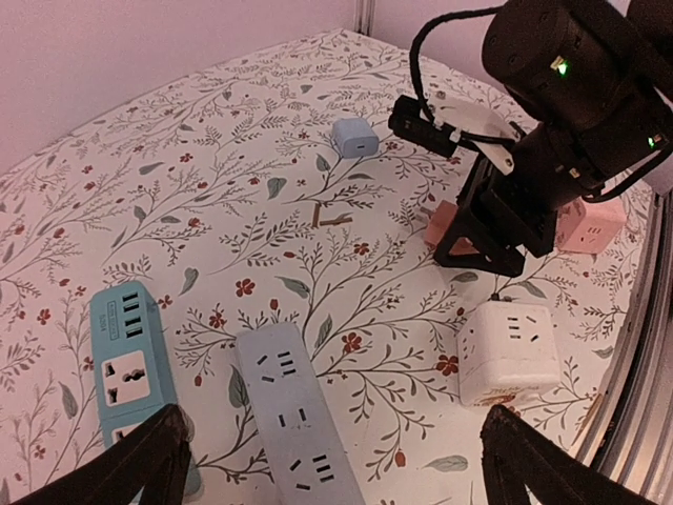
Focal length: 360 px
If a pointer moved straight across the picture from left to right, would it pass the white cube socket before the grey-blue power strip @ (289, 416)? no
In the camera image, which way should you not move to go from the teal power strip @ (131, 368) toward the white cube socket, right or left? left
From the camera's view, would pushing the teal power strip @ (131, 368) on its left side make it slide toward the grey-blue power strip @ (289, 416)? yes
